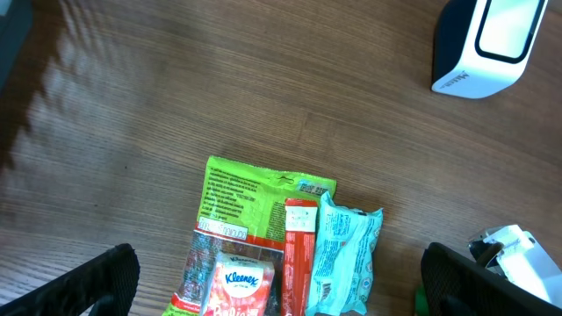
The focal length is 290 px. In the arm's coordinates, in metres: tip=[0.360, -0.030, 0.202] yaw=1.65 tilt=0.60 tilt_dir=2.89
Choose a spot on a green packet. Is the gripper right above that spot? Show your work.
Green packet: pixel (247, 190)
Going straight down, the gripper lands at: (238, 213)
Offset right in the picture ≈ 0.008 m
Offset up in the picture ≈ 0.023 m
Picture right, in the arm's axes = (cos(yaw), sin(yaw)) = (cos(1.65), sin(1.65)) = (-0.079, 0.997)
Picture up, in the arm's axes = (-sin(yaw), cos(yaw)) = (-0.997, -0.079)
Move = offset right × picture right + offset up × picture up = 0.008 × (-0.079, 0.997) + 0.023 × (-0.997, -0.079) = (-0.024, 0.006) m
Goal = tip + move = (0.360, -0.030) + (-0.024, 0.006) = (0.336, -0.024) m
Distance to move = √((-0.024)² + 0.006²) = 0.025 m
Lined up (within 0.02 m)? 0.025 ≥ 0.02, so no
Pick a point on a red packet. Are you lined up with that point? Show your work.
Red packet: pixel (301, 209)
Going straight down, the gripper lands at: (238, 213)
Offset right in the picture ≈ 0.063 m
Offset up in the picture ≈ 0.004 m
Picture right, in the arm's axes = (cos(yaw), sin(yaw)) = (cos(1.65), sin(1.65)) = (-0.079, 0.997)
Picture up, in the arm's axes = (-sin(yaw), cos(yaw)) = (-0.997, -0.079)
Move = offset right × picture right + offset up × picture up = 0.063 × (-0.079, 0.997) + 0.004 × (-0.997, -0.079) = (-0.009, 0.062) m
Goal = tip + move = (0.360, -0.030) + (-0.009, 0.062) = (0.351, 0.032) m
Distance to move = √((-0.009)² + 0.062²) = 0.063 m
Lined up (within 0.02 m)? 0.063 ≥ 0.02, so no
